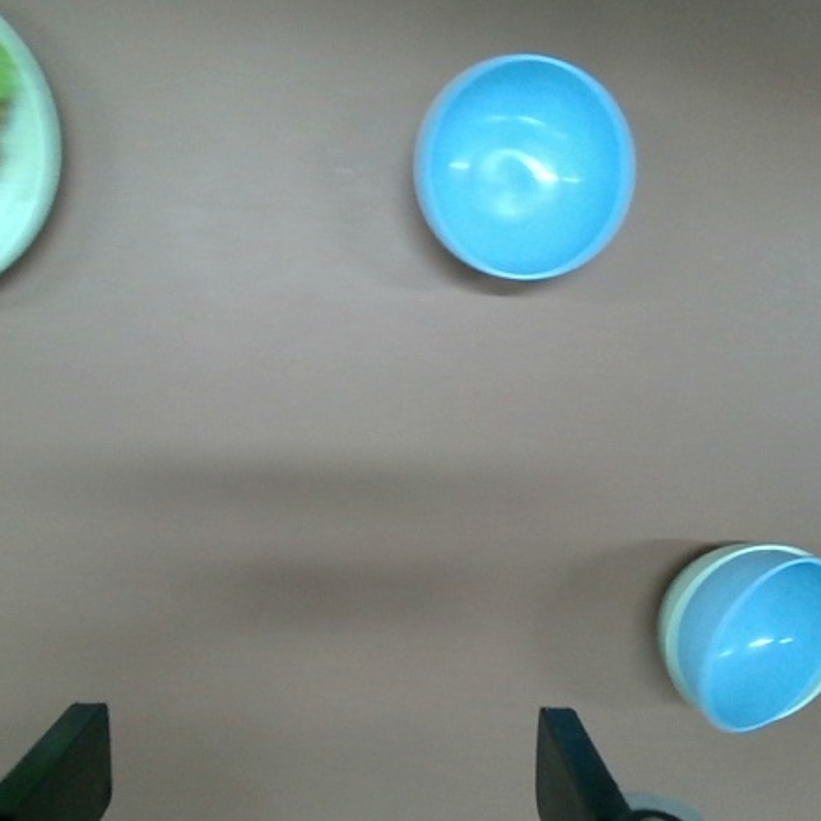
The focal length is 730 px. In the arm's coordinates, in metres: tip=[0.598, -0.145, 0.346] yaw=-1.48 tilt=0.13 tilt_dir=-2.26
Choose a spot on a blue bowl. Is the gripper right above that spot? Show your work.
Blue bowl: pixel (526, 156)
Where the gripper would land: (312, 451)
Error right in the image ≈ 0.149 m
Error up in the image ≈ 0.197 m
Image right, in the arm's axes = (cos(yaw), sin(yaw)) = (cos(-1.48), sin(-1.48)) = (0.091, -0.996)
Image up, in the arm's axes = (-sin(yaw), cos(yaw)) = (0.996, 0.091)
Move = error right · image right + error up · image up = 0.149 · (0.091, -0.996) + 0.197 · (0.996, 0.091) = (0.210, -0.130) m
New position = tip + move = (0.598, -0.145) + (0.210, -0.130) = (0.808, -0.275) m
Length of the move = √(0.210² + (-0.130)²) = 0.247 m
Lined up (within 0.02 m)? 0.247 ≥ 0.02, so no
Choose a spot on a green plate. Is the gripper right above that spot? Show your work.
Green plate: pixel (6, 216)
Where the gripper would land: (312, 451)
Error right in the image ≈ -0.189 m
Error up in the image ≈ 0.160 m
Image right, in the arm's axes = (cos(yaw), sin(yaw)) = (cos(-1.48), sin(-1.48)) = (0.091, -0.996)
Image up, in the arm's axes = (-sin(yaw), cos(yaw)) = (0.996, 0.091)
Move = error right · image right + error up · image up = -0.189 · (0.091, -0.996) + 0.160 · (0.996, 0.091) = (0.142, 0.203) m
New position = tip + move = (0.598, -0.145) + (0.142, 0.203) = (0.740, 0.058) m
Length of the move = √(0.142² + 0.203²) = 0.248 m
Lined up (within 0.02 m)? 0.248 ≥ 0.02, so no
